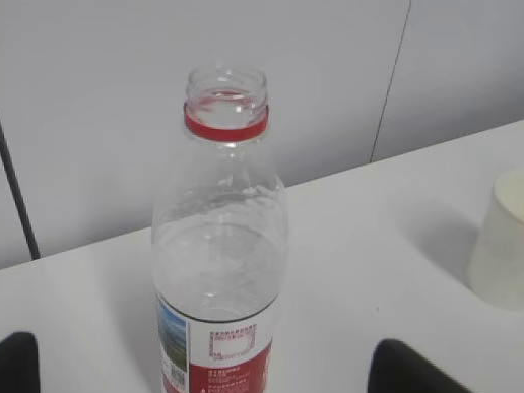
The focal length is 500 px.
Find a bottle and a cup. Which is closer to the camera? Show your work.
Bottle: at (220, 295), depth ~ 21.5 cm
Cup: at (500, 249), depth ~ 35.7 cm
Compare the depths: 21.5 < 35.7
Answer: bottle
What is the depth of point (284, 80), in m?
0.459
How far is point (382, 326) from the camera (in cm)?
36.7
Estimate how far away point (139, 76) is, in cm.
39.1
